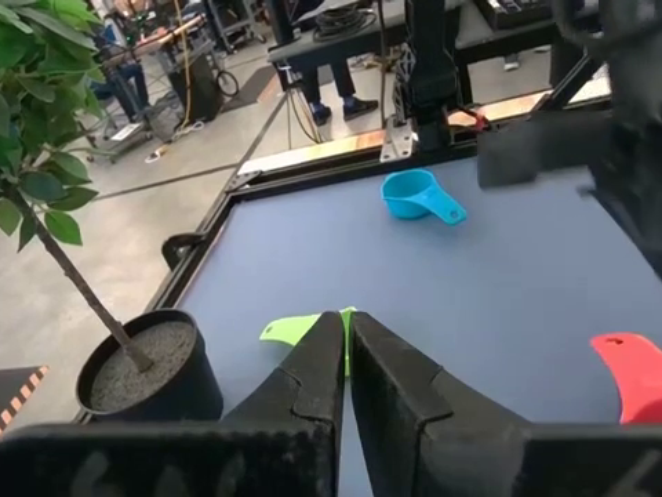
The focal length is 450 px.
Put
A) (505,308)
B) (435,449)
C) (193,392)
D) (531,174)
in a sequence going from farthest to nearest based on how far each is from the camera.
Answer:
1. (505,308)
2. (193,392)
3. (531,174)
4. (435,449)

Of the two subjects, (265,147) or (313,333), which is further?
(265,147)

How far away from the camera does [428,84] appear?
2.065 feet

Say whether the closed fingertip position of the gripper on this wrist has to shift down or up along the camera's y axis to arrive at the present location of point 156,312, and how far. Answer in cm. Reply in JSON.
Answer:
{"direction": "down", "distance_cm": 4.7}

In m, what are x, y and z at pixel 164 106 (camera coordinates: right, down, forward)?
(-2.265, -1.921, 5.946)

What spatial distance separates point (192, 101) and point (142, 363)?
582.5 cm

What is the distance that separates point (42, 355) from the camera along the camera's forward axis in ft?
8.392

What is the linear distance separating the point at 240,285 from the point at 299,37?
0.849m

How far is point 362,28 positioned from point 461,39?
24.1cm

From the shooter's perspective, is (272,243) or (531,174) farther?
(272,243)

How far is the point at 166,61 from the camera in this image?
5.670 m

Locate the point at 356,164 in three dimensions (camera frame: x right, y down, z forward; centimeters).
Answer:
(4.4, -14.8, 80.0)

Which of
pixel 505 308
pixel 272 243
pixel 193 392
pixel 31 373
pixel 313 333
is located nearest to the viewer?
pixel 313 333

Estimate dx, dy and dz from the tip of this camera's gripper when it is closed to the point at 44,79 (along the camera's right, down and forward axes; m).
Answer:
(-0.179, -0.124, 0.153)

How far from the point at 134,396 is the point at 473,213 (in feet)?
1.509

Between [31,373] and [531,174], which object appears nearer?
[531,174]

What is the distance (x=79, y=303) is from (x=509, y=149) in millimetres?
3279

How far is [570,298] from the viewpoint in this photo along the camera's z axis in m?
0.446

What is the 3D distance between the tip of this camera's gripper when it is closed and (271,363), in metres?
0.407

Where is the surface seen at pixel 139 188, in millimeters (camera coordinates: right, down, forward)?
(-1935, -607, 4405)

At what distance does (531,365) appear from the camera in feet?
1.314

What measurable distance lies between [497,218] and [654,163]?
1.197 ft

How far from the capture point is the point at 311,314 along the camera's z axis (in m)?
0.541

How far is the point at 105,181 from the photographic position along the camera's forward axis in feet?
16.270

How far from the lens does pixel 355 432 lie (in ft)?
1.307

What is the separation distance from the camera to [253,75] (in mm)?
6384

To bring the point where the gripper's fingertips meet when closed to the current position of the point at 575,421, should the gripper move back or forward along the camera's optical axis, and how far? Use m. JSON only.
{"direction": "forward", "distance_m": 0.241}
